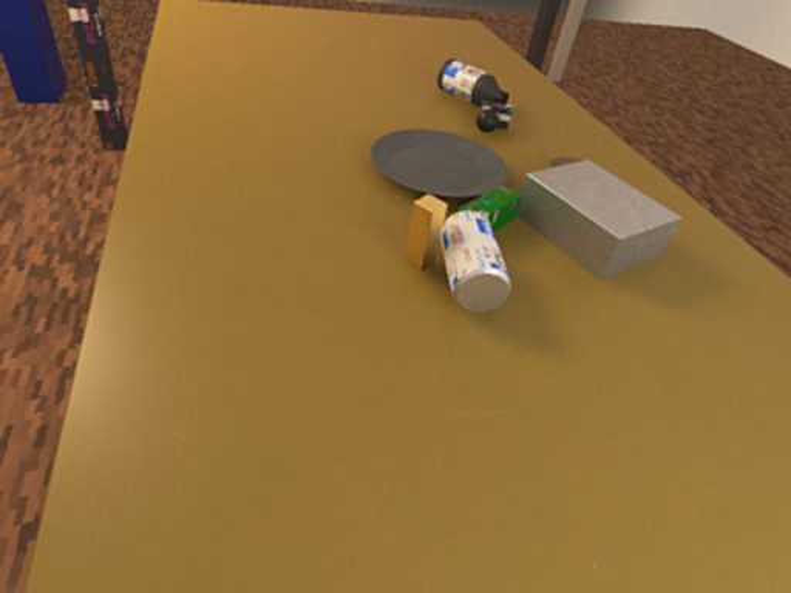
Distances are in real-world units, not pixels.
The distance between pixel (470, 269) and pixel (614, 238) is 21.2 cm.
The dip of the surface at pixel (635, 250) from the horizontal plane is 90 deg.
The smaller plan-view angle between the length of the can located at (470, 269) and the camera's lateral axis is 86 deg.
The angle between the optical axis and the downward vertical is 49 deg.
